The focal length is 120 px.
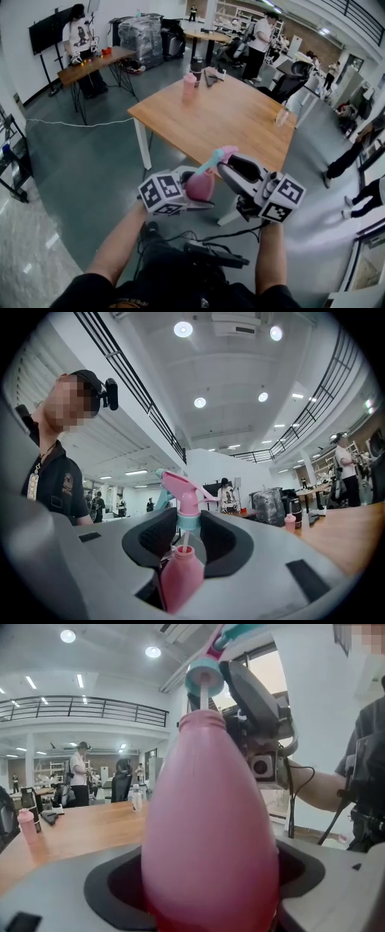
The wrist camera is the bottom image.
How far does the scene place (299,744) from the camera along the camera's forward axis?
0.938 metres

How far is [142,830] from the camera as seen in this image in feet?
1.664

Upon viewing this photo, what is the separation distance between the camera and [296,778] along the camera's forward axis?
169 millimetres

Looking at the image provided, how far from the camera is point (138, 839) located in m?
0.426

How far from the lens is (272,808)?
5.584 ft
